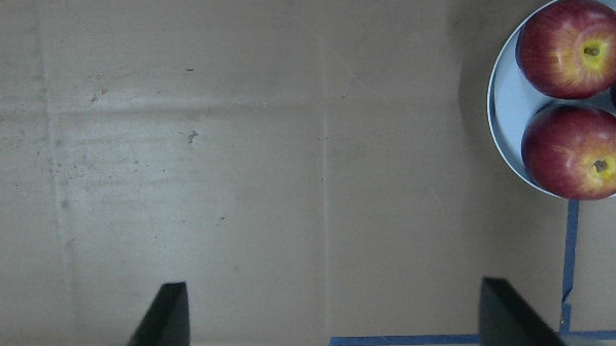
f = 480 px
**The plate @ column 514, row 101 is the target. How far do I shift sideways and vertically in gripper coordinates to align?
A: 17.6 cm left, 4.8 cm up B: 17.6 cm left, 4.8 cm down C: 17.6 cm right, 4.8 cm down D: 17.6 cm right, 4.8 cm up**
D

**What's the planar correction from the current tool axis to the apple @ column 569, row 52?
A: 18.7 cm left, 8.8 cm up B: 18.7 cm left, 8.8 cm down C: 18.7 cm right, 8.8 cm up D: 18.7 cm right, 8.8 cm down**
C

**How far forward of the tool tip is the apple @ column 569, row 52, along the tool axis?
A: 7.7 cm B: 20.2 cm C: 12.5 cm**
B

